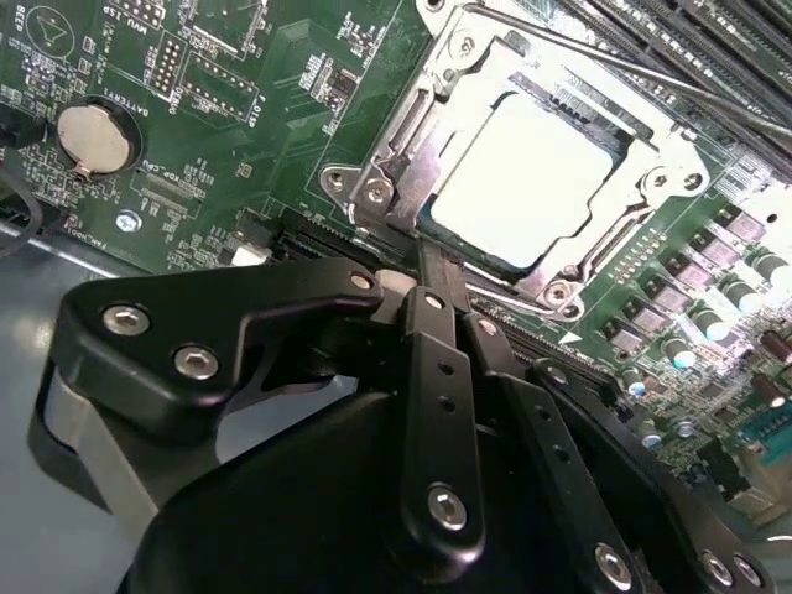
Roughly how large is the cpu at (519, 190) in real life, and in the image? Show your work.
Physical size ≈ 4.4 cm
Endpoints: (480, 248), (566, 122)
Size in pixels = √((566 − 480)² + (248 − 122)²) = 153 px
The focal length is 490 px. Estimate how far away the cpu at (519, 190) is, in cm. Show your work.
Distance from the camera = focal length × physical size / size in pixels = 490 × 4.4 / 153 = 14.1 cm
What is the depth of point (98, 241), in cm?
16.5
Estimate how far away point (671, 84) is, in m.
0.133
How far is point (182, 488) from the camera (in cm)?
6.1
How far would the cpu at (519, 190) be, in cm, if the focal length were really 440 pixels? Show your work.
Distance from the camera = focal length × physical size / size in pixels = 440 × 4.4 / 153 = 12.7 cm
